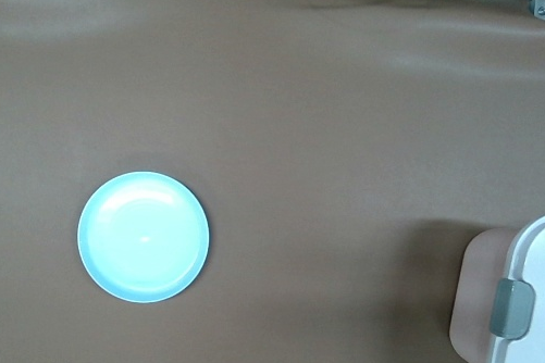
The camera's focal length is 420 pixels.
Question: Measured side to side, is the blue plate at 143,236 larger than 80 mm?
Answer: yes

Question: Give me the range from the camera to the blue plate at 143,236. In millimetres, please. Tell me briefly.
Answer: Looking through the camera, the blue plate at 143,236 is about 609 mm away.

